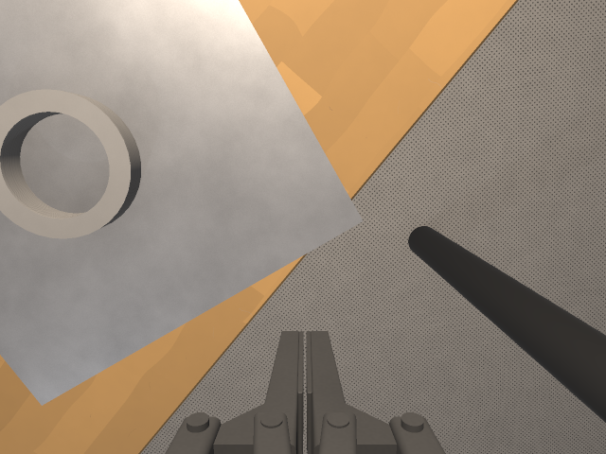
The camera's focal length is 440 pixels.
The camera's distance to the spot at <568, 130> comes out to 4 ft.
In the real scene, the spot at <507, 447> and the spot at <385, 218> are separated by 3 ft, point to point.
The image puts the spot at <507, 447> at a depth of 5 ft.
By my estimate, the spot at <385, 218> is 4 ft from the camera.
The spot at <540, 436> sits 5 ft from the camera.
